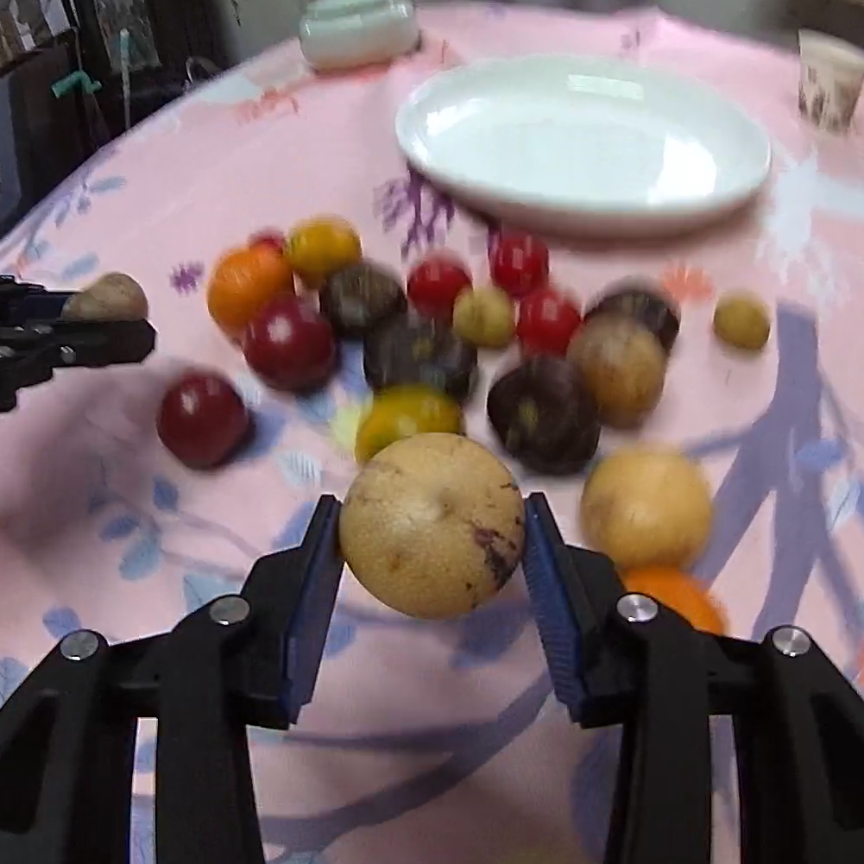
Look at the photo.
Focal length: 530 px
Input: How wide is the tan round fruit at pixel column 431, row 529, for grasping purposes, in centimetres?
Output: 4.0 centimeters.
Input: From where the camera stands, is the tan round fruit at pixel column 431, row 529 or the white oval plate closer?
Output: The tan round fruit.
